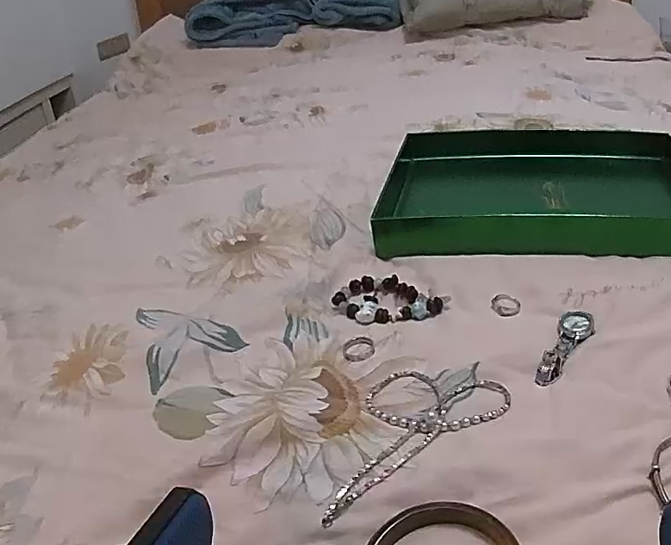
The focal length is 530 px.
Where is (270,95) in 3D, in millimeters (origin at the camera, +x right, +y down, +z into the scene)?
(-140, -357, 1033)

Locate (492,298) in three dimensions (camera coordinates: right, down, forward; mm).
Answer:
(108, 17, 356)

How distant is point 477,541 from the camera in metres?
0.211

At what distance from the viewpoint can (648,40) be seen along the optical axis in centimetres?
116.9

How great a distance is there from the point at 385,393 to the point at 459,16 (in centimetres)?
129.9

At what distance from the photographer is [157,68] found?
5.124ft

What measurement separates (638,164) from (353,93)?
55.5 centimetres

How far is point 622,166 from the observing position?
0.506m

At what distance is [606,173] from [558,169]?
52 mm

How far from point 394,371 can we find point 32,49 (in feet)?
7.513

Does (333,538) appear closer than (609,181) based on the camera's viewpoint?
Yes

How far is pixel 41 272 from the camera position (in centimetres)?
54.3

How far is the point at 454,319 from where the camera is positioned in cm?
34.3

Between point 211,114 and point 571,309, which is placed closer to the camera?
point 571,309

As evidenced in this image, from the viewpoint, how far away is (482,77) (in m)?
0.924

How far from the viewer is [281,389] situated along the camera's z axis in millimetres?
314

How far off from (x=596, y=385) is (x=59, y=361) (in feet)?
1.284

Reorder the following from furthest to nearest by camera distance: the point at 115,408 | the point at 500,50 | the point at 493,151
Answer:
the point at 500,50
the point at 493,151
the point at 115,408

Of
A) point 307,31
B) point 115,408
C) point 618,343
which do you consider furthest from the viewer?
point 307,31

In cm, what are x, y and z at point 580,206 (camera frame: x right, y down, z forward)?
(21.9, -6.5, 44.5)

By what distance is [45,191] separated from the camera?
0.840m

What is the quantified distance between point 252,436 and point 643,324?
254mm

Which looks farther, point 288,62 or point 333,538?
point 288,62
